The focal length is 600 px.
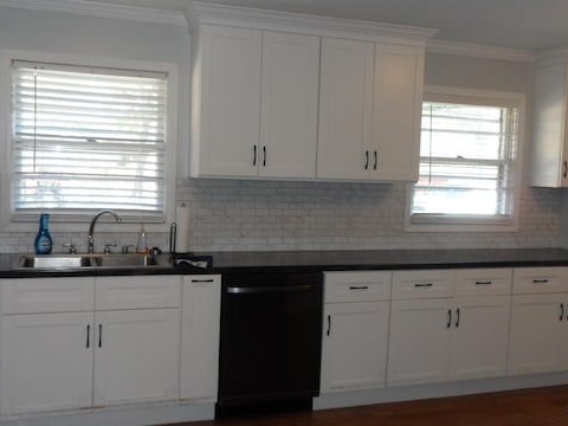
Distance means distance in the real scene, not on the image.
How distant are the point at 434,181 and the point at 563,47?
1.35 m

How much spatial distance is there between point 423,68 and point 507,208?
1.49m

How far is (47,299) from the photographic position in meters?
3.17

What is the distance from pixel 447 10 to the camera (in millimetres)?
3622

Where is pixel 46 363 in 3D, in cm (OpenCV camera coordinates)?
(-127, 81, 319)

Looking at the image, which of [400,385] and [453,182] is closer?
[400,385]

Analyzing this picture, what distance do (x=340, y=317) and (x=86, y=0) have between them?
2488 mm

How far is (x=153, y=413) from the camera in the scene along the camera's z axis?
3491 millimetres

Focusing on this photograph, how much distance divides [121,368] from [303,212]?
5.43 ft

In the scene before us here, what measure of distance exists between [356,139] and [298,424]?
183cm

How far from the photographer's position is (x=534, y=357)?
4.25m

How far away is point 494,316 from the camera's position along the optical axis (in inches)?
162

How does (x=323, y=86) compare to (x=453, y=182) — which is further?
(x=453, y=182)

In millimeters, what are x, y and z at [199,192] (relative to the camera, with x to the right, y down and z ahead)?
(-568, -139, 4022)

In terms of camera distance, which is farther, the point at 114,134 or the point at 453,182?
the point at 453,182

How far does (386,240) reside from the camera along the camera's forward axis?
450cm

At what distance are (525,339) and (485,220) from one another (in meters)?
0.99

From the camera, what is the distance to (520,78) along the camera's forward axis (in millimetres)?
4756

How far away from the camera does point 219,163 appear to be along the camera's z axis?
3698 millimetres

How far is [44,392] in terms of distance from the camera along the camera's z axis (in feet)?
10.5

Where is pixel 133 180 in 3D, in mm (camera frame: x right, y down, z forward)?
(-989, -213, 3915)
